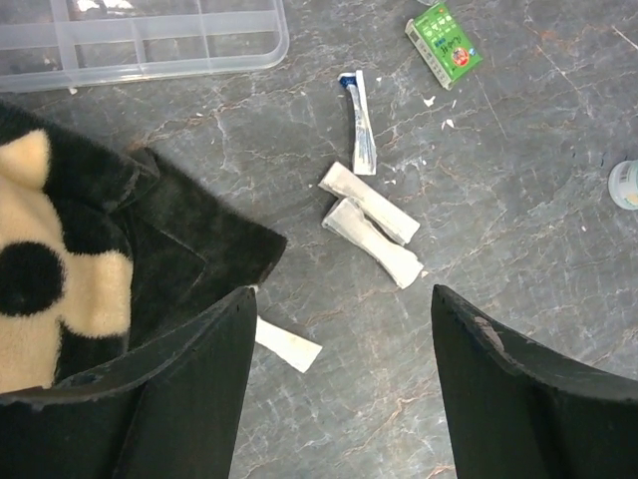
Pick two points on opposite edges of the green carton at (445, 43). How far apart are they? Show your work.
Real span: about 3.7 cm
Opposite edges: (424, 58), (463, 31)
Span in pixels = sqrt((463 - 424)^2 + (58 - 31)^2) = 47 px
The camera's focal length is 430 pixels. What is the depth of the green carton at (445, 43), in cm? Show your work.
Distance from the camera = focal length * real span / span in pixels = 430 * 3.7 / 47 = 33.9 cm
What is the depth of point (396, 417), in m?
0.343
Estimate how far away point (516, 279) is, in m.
0.373
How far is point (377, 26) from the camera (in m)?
0.351
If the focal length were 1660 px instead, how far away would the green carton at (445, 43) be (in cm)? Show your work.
Distance from the camera = focal length * real span / span in pixels = 1660 * 3.7 / 47 = 130.7 cm
